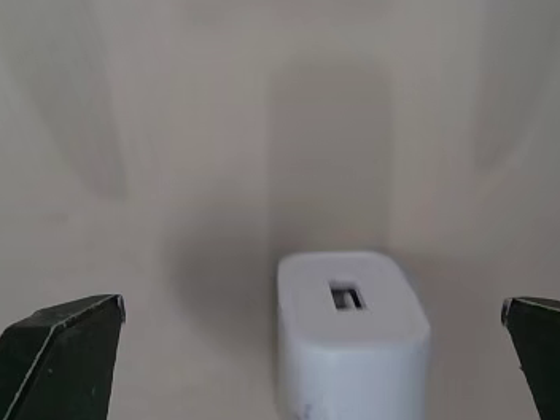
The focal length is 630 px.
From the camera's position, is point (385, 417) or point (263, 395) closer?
point (385, 417)

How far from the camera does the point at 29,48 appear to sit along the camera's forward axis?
11.1cm

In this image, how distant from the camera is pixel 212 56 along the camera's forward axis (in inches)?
4.44

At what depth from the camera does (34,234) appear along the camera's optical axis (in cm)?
12.0

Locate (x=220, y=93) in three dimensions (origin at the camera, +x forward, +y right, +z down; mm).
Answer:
(115, -11, -21)

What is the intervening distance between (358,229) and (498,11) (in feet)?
0.153

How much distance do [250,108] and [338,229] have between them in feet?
0.096

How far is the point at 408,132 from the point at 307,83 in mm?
21

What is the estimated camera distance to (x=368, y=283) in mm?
112

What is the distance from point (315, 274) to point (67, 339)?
2.03 inches

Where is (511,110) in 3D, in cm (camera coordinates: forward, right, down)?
(12.0, 4.3, -1.9)

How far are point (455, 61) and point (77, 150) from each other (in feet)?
0.234

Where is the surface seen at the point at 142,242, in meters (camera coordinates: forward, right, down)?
(0.122, -0.027, 0.006)

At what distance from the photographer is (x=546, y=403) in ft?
0.300

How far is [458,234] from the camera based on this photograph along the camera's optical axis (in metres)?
0.126

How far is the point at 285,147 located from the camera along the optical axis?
11.8cm

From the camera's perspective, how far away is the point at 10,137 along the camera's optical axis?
115 mm

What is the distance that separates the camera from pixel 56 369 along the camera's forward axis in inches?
2.83
